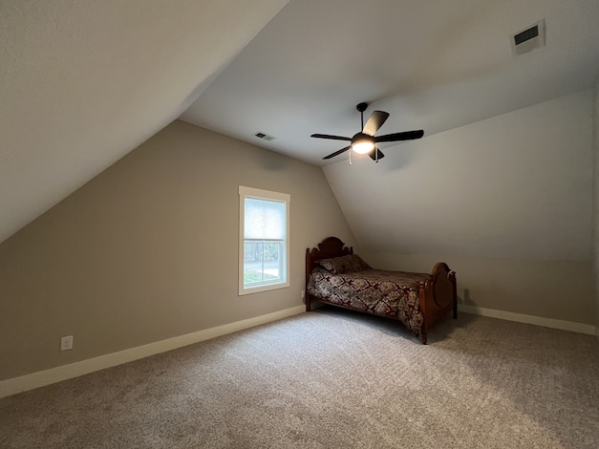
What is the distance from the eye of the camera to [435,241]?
472 centimetres

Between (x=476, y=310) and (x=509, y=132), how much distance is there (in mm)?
2974

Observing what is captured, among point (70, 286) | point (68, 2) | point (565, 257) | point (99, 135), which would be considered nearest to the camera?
point (68, 2)

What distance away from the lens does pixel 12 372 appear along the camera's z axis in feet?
7.01

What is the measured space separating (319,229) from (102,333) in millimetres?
3428

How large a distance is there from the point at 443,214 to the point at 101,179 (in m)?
4.66

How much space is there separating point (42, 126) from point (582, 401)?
3841 millimetres

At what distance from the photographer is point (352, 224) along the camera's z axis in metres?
5.55

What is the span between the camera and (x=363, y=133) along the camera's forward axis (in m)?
2.63

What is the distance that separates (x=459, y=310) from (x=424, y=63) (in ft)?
13.7

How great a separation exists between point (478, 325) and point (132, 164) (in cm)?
508

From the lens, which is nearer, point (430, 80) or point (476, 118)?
point (430, 80)

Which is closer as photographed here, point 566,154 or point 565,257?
point 566,154

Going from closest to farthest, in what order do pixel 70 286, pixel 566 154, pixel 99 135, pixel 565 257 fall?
1. pixel 99 135
2. pixel 70 286
3. pixel 566 154
4. pixel 565 257

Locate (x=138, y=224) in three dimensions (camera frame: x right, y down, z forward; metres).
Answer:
(-1.76, 0.00, 2.82)

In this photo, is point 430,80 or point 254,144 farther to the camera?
point 254,144

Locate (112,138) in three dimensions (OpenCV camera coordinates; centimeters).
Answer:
(-135, -63, 187)

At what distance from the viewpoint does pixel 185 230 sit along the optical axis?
317 cm

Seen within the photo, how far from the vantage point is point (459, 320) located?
13.4 ft

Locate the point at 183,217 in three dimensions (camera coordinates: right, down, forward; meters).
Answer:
(-1.41, -0.09, 3.16)

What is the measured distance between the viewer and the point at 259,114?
301 centimetres

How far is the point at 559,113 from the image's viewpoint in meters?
2.71

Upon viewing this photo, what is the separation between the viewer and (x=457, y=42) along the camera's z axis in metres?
1.96
